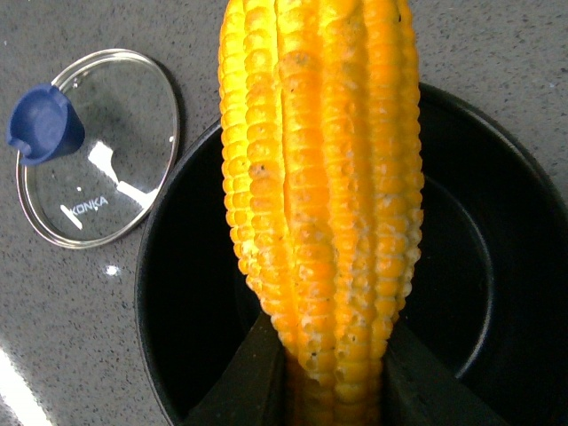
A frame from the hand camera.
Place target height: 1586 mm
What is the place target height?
The place target height is 1586 mm.

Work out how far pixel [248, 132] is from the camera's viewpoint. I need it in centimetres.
About 7.8 centimetres

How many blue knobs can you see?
There is one blue knob.

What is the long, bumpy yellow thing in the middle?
It is an ear of corn.

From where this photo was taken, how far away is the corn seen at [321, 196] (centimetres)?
About 7.2 centimetres

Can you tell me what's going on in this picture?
An ear of corn is held above a black pot on a grey speckled surface, with a clear lid that has a blue knob lying beside it.

